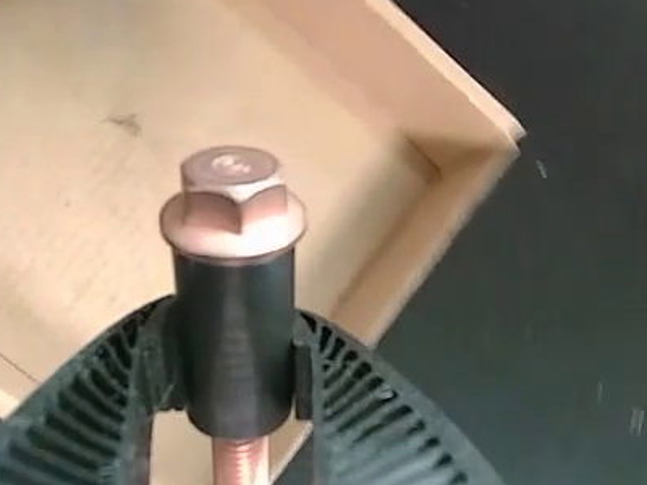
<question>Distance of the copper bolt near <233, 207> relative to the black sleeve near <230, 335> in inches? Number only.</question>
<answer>0.9</answer>
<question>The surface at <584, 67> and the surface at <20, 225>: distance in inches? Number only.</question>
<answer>8.5</answer>
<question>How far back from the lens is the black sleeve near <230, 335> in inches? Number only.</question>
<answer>4.3</answer>
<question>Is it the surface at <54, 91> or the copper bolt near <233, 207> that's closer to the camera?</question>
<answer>copper bolt near <233, 207></answer>
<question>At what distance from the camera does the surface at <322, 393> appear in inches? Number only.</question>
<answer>4.2</answer>
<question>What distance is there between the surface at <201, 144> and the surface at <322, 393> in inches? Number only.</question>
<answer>5.9</answer>
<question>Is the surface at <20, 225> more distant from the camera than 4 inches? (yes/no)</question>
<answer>yes</answer>
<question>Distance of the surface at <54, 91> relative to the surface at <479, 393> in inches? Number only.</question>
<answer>7.0</answer>
